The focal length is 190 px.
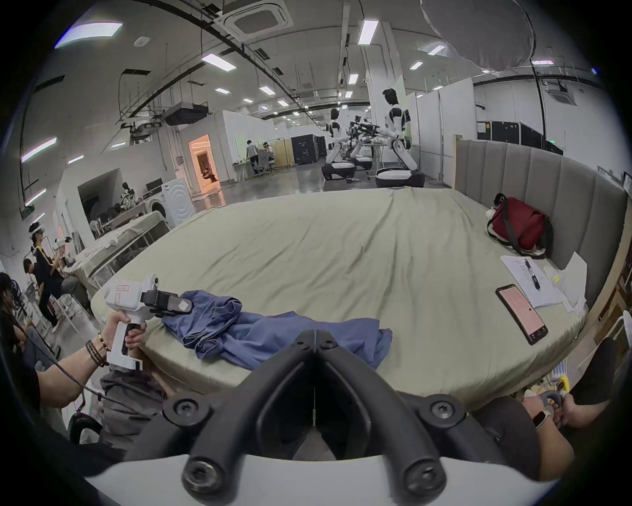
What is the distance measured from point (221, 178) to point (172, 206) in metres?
5.16

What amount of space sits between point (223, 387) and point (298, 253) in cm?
40.0

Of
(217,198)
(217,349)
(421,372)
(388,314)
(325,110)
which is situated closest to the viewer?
(421,372)

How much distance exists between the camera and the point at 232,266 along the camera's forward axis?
0.53 metres

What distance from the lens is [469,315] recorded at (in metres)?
0.27

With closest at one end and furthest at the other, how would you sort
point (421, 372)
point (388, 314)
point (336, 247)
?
point (421, 372), point (388, 314), point (336, 247)

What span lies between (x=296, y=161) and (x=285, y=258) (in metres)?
8.23

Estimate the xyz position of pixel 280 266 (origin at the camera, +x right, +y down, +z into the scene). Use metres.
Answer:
(-0.096, 0.036, 0.497)

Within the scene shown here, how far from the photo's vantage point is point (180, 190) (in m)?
2.36

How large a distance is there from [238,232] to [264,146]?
7.29 metres

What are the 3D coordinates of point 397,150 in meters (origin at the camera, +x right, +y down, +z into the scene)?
(1.129, -1.419, 2.179)

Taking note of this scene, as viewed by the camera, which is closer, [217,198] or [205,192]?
[217,198]

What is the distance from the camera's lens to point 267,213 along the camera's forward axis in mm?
932

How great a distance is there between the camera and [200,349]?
0.26 m

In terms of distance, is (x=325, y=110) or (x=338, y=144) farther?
(x=325, y=110)

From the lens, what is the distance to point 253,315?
1.086 ft

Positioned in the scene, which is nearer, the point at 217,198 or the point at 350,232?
the point at 350,232

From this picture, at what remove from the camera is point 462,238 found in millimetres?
493

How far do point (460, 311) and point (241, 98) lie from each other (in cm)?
936.2

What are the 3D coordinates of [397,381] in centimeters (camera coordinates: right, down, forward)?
(11.8, 18.5, 21.2)

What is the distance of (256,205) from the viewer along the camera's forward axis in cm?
113.7

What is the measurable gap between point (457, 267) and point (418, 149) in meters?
4.21

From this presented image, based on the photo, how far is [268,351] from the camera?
234 millimetres
